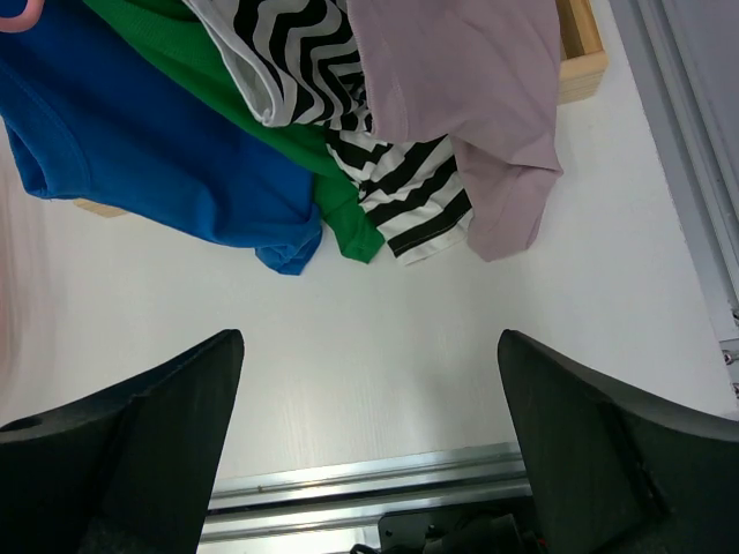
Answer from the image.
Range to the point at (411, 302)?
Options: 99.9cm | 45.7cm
45.7cm
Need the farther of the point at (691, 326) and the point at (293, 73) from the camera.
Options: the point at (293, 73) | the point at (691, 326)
the point at (691, 326)
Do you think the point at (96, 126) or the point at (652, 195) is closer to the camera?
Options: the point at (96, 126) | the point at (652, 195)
the point at (96, 126)
